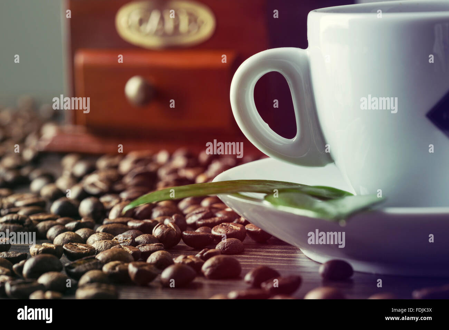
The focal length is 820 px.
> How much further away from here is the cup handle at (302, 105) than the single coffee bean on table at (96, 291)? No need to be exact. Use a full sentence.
The range offset of the cup handle at (302, 105) beyond the single coffee bean on table at (96, 291) is 0.04 meters.
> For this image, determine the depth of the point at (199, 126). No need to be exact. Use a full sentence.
Relative to the camera, the point at (199, 126) sits at a depth of 0.41 meters.
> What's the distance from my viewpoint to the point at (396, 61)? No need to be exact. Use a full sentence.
In camera coordinates, the point at (396, 61) has a depth of 0.24 meters.
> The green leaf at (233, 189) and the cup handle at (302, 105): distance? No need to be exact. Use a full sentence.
A straight line from the green leaf at (233, 189) to the cup handle at (302, 105) would be 0.04 meters long.
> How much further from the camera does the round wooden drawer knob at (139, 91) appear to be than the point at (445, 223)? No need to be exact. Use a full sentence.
The depth offset of the round wooden drawer knob at (139, 91) relative to the point at (445, 223) is 0.18 meters.
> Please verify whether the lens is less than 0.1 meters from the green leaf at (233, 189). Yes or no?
No.
